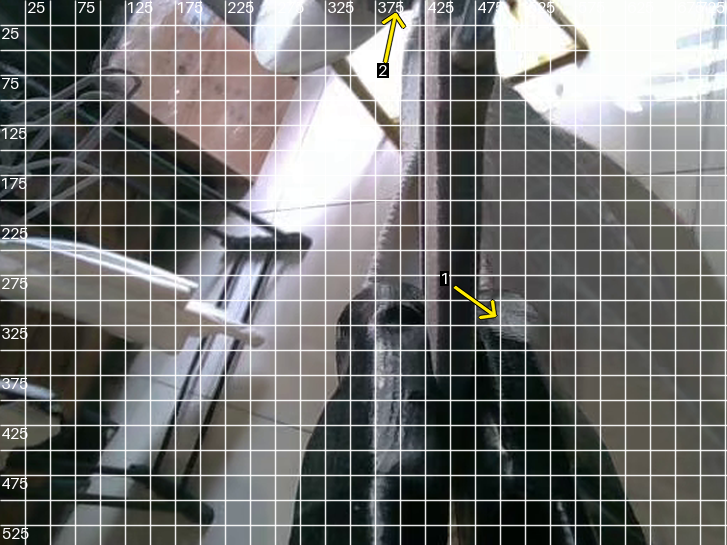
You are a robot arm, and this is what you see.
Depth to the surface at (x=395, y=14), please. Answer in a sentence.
In this image, the depth of the surface at (x=395, y=14) is roughly 84.0 cm.
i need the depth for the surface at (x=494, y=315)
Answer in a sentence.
In this image, the depth of the surface at (x=494, y=315) is roughly 7.7 cm.
